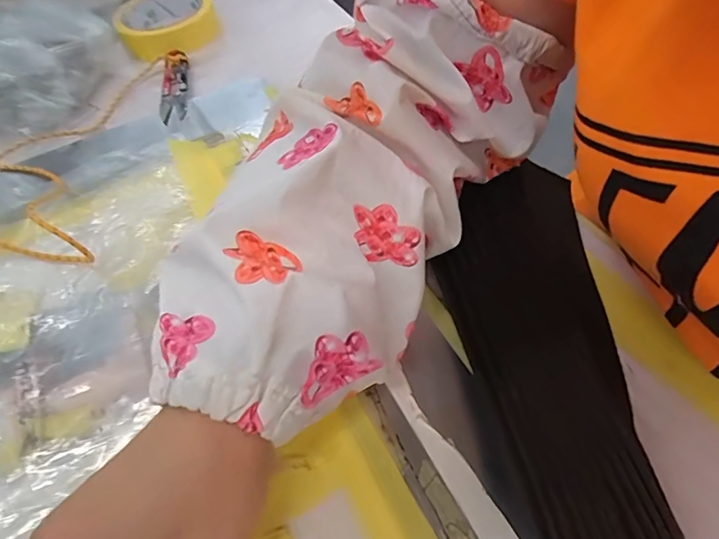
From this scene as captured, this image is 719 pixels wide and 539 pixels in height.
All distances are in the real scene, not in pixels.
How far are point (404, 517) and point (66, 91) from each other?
0.41 metres

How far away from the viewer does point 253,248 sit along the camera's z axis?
7.39 inches

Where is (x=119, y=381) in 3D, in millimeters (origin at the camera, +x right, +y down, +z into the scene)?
(-114, 53, 230)

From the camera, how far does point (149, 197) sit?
0.31 metres

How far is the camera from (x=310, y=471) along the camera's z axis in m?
0.20

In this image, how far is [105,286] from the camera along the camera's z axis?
265 millimetres

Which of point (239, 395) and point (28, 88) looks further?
point (28, 88)

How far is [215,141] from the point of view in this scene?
34.5cm

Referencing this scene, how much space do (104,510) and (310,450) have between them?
0.272ft

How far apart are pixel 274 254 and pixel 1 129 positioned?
12.86 inches

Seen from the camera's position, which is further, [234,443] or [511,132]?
[511,132]

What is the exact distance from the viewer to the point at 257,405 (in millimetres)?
164

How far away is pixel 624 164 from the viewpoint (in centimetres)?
16.5

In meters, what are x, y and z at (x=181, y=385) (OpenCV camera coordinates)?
(-0.061, 0.040, 0.166)

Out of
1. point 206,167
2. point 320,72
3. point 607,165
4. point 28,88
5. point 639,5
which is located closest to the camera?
point 639,5

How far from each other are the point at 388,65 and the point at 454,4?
0.04 m

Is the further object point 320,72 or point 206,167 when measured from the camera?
point 206,167

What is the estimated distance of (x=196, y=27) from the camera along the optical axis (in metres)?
0.45

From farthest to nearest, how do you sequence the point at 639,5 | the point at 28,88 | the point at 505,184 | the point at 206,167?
the point at 28,88, the point at 206,167, the point at 505,184, the point at 639,5

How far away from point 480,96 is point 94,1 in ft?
1.65

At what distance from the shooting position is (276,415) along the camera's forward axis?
16.8 cm

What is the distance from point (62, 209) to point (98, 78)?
0.17m

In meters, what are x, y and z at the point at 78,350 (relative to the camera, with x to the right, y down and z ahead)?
(-0.141, 0.041, 0.242)
